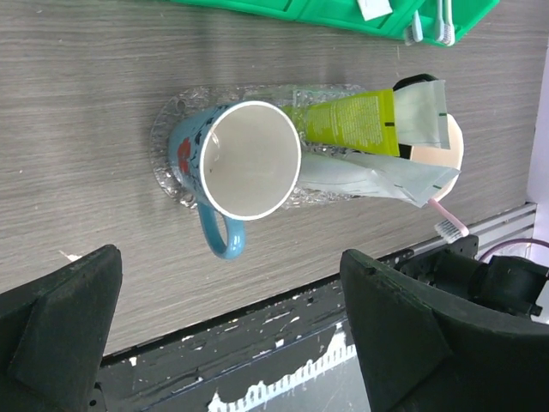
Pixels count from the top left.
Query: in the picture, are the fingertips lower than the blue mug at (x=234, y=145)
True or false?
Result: true
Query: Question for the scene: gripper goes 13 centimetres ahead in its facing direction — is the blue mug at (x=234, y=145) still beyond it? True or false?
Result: true
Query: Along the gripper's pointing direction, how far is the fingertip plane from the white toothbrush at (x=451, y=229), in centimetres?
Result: 9.2 centimetres
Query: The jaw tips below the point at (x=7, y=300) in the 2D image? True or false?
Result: false
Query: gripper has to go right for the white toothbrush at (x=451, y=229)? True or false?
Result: true
